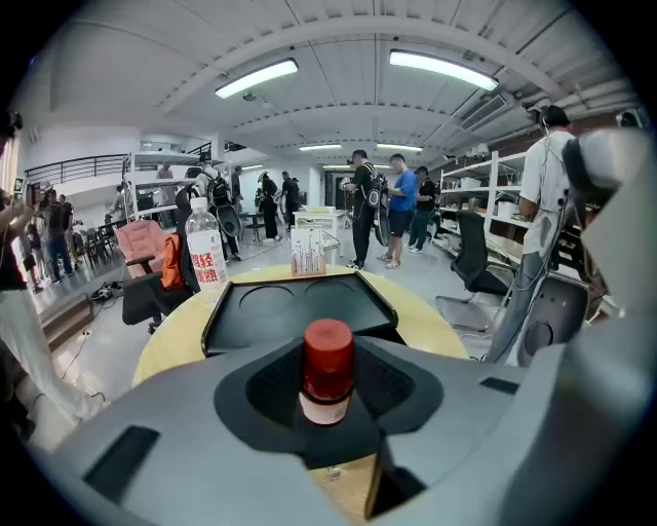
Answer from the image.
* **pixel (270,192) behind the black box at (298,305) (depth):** 2.98 m.
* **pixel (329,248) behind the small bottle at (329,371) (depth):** 1.53 m.
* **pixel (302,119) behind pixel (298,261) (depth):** 2.32 m.
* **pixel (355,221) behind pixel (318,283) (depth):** 1.62 m.
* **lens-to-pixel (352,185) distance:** 1.67 m.
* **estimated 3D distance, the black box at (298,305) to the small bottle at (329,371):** 0.14 m.
